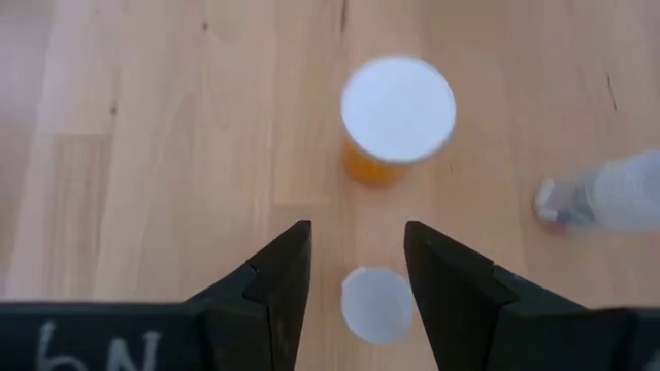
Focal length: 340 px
Q: Shove the small bottle at (x=605, y=200) toward the white cap at (x=397, y=97): does it go left or right in this picture?
A: Left.
Q: Scanning the photo from top to bottom, which of the white cap at (x=397, y=97) or the small bottle at (x=605, y=200) would you reach last?
A: The small bottle.
